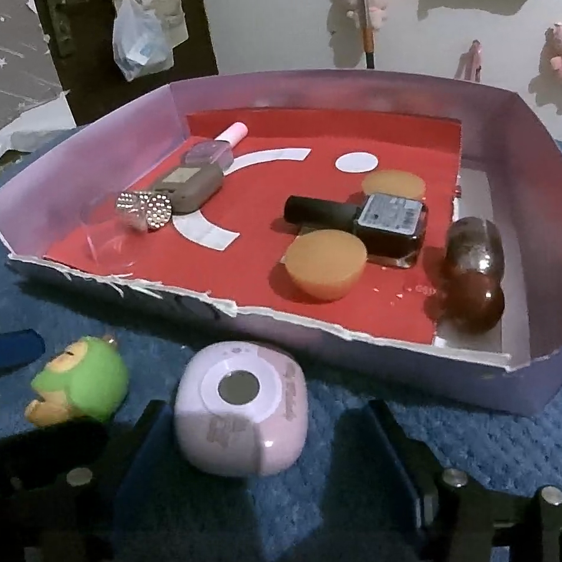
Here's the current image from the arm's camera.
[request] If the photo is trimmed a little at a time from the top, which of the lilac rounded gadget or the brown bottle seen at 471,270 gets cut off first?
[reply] the brown bottle
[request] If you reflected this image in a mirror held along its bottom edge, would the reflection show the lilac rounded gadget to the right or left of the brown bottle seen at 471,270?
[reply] left
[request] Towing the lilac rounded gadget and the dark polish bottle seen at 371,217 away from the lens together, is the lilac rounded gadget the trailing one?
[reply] yes
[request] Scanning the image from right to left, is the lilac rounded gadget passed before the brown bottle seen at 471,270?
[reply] no
